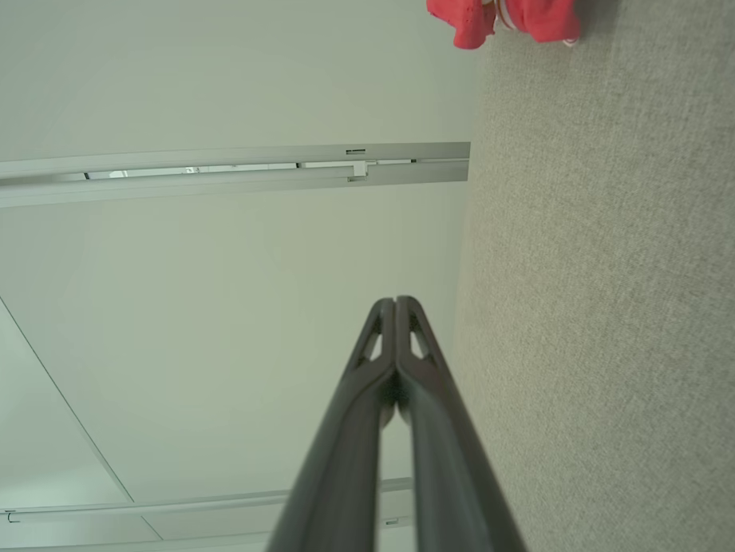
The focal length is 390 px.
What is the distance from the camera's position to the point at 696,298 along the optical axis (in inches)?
5.65

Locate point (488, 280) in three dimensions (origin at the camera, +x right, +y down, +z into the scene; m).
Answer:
(0.113, 0.005, 0.362)

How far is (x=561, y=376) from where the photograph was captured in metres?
0.25

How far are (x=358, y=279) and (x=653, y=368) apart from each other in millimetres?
615

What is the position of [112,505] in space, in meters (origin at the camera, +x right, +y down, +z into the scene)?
(-0.707, 0.634, 1.079)

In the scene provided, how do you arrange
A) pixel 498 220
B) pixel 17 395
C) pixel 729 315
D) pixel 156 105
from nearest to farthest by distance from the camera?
1. pixel 729 315
2. pixel 498 220
3. pixel 156 105
4. pixel 17 395

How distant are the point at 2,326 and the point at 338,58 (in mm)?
804

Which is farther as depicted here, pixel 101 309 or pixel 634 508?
pixel 101 309

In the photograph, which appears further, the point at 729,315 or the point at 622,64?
the point at 622,64

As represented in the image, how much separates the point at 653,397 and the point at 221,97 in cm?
62.3

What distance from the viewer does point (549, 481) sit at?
0.26 m

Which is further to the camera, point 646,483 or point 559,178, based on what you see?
point 559,178

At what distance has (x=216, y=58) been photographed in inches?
21.76

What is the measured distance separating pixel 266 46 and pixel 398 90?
19.8 centimetres

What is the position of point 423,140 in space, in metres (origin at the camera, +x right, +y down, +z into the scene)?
(0.092, -0.222, 0.644)

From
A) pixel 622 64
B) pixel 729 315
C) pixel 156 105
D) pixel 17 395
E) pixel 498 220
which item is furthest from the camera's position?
pixel 17 395

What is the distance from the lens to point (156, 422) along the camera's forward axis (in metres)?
0.93

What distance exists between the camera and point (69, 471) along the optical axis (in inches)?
39.48

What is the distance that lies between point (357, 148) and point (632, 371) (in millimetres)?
545

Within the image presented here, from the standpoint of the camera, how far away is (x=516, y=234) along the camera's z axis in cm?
29.6

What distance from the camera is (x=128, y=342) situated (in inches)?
31.49

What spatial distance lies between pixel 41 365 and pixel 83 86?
590 mm

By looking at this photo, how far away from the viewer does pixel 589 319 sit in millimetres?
208
